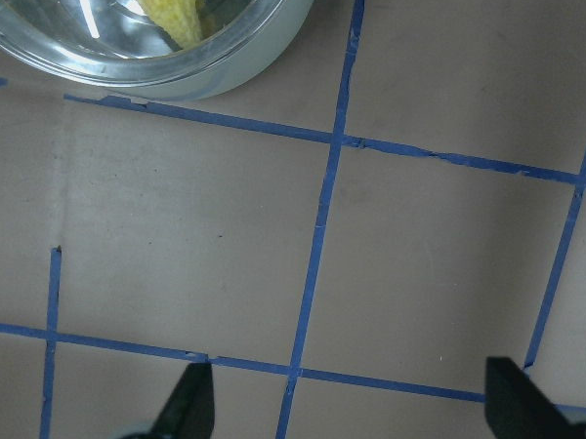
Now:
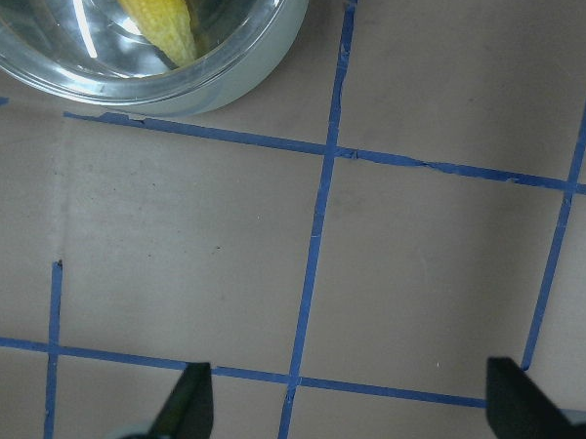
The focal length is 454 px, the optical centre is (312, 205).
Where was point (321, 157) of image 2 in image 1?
[328, 145]
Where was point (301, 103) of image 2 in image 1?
[308, 90]
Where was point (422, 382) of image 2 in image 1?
[424, 376]
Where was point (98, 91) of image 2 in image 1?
[99, 71]
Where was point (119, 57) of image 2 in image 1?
[121, 37]
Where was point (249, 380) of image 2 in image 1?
[250, 371]
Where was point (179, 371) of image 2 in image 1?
[179, 362]
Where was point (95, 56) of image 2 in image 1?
[96, 35]
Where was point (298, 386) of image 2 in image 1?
[299, 378]
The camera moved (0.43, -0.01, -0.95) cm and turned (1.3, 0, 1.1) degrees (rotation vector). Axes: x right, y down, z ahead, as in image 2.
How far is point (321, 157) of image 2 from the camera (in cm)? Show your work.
Match in image 1: (328, 145)
Lens distortion: small
With the camera's turn undone = (328, 145) rotated by (-1.3, 0, -1.1) degrees = (327, 155)
Shift in x = 327 - 321 = 6 px, too small to triangulate
Depth by eye: about 42.8 cm
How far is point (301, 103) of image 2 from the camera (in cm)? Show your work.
Match in image 1: (308, 90)
Lens distortion: small
With the camera's turn undone = (308, 90) rotated by (-1.3, 0, -1.1) degrees = (306, 101)
Shift in x = 306 - 301 = 5 px, too small to triangulate
Depth by eye: about 41.9 cm
